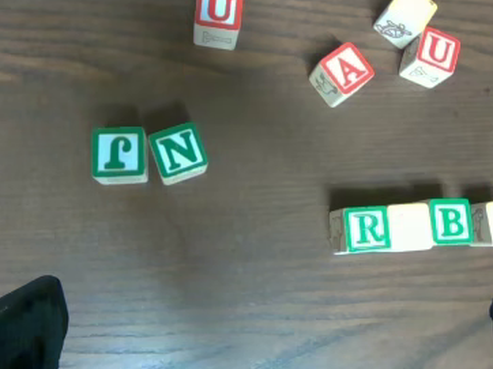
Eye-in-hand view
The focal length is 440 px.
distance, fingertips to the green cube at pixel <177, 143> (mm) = 186
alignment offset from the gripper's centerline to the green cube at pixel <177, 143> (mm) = left 59 and down 45
